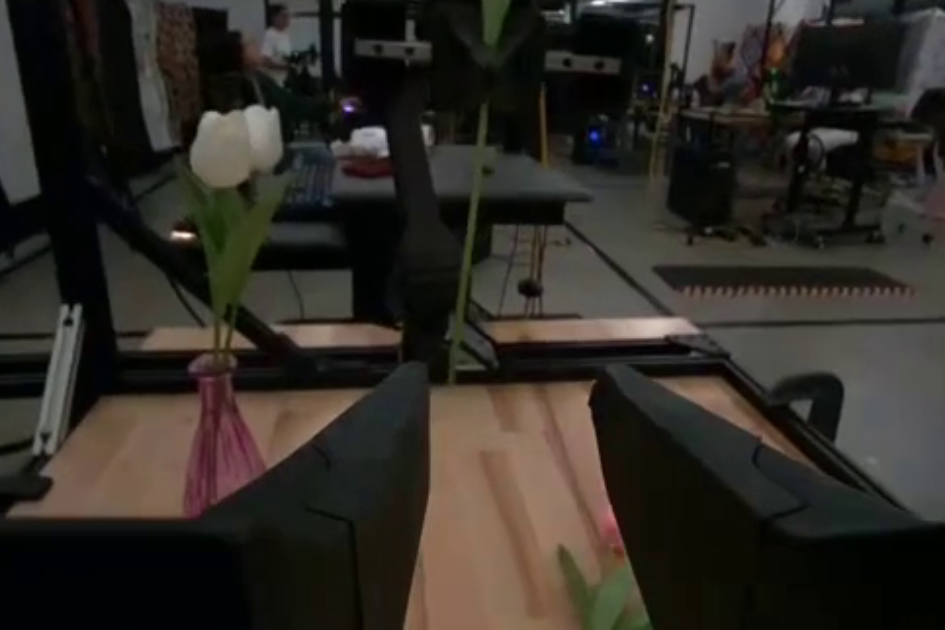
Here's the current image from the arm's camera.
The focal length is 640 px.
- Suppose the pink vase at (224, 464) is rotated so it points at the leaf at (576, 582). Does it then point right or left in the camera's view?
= right
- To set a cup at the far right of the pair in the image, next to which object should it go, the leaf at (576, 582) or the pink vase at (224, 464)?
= the leaf
